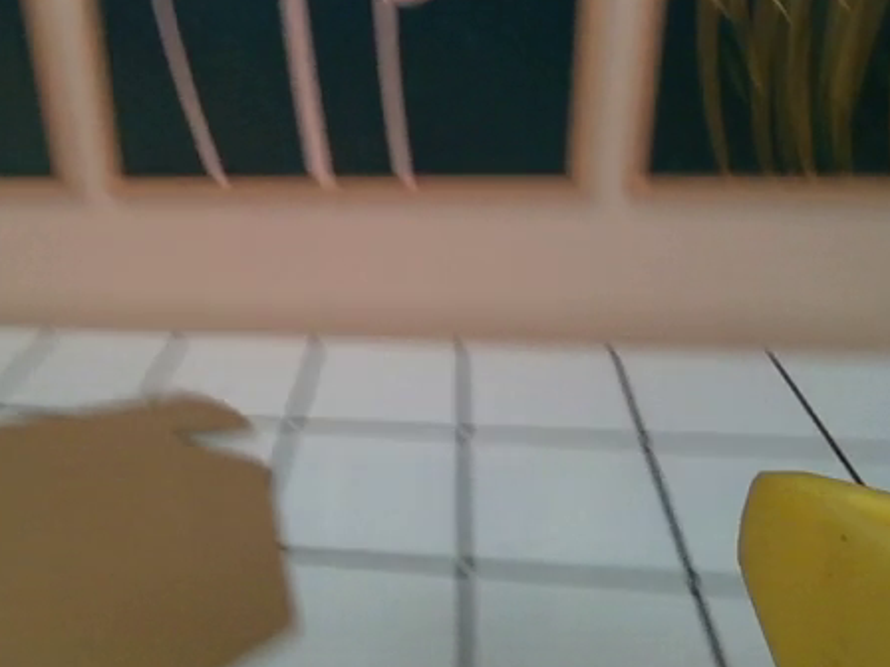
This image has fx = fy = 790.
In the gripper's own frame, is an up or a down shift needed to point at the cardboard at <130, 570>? down
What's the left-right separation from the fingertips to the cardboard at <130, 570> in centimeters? left: 9.8
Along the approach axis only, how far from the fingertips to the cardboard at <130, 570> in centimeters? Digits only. 18.7
